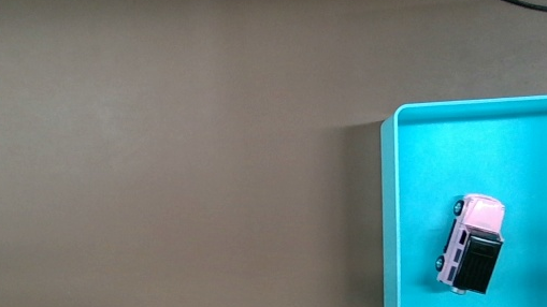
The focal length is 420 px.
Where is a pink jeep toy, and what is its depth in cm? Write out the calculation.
Position in the image: (465, 265)
Edges: (456, 292), (487, 196)
Apparent size = sqrt((487 - 456)**2 + (292 - 196)**2) = 101 px
Physical size ~ 13.2 cm
Depth = focal length * physical size / apparent size = 420 * 13.2 / 101 = 54.9 cm
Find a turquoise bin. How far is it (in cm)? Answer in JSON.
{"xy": [499, 147], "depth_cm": 55.3}
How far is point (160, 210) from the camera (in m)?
0.614
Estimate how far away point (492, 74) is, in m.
0.543
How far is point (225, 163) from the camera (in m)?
0.595
